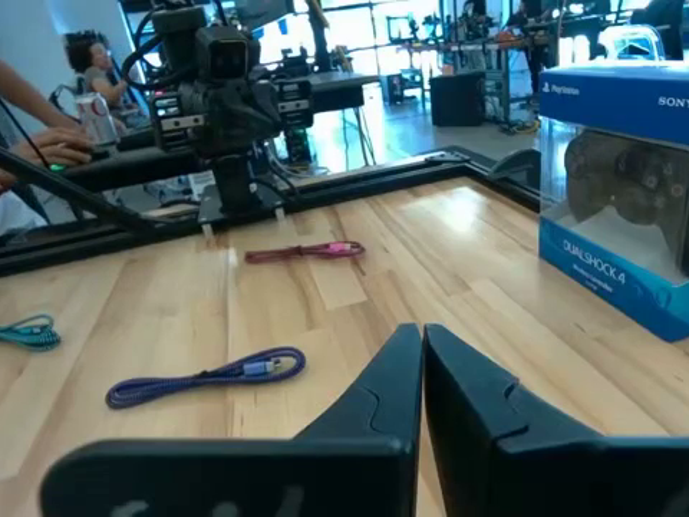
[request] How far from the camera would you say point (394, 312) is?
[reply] 42.4cm.
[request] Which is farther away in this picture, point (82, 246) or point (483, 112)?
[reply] I think point (483, 112).
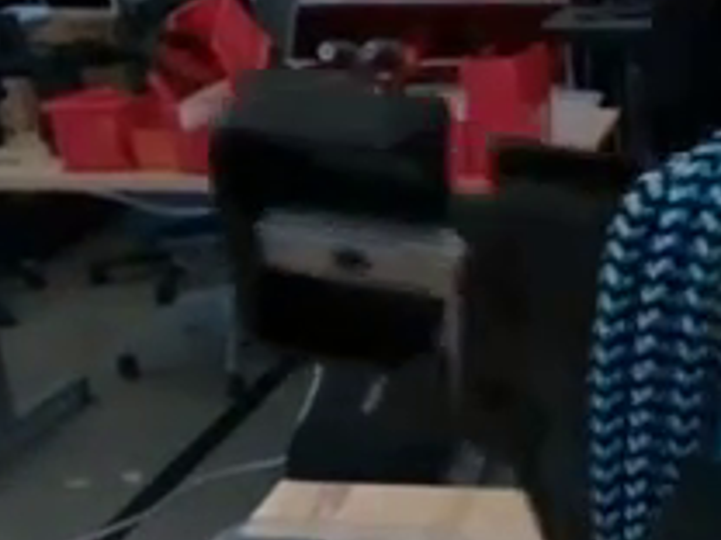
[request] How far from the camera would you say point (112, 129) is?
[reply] 230.9cm.
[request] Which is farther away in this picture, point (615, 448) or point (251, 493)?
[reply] I think point (251, 493).
